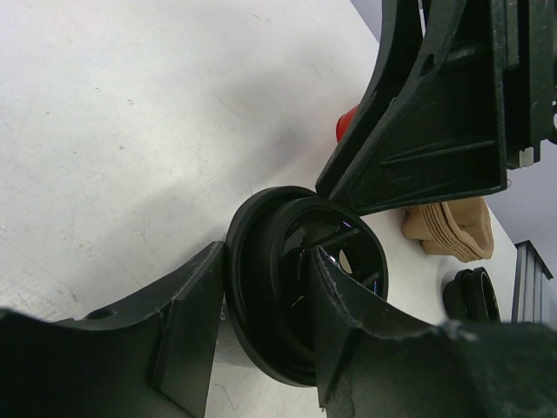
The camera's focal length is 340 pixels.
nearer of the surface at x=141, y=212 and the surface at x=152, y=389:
the surface at x=152, y=389
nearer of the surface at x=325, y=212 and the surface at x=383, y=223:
the surface at x=325, y=212
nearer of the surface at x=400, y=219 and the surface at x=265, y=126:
the surface at x=265, y=126
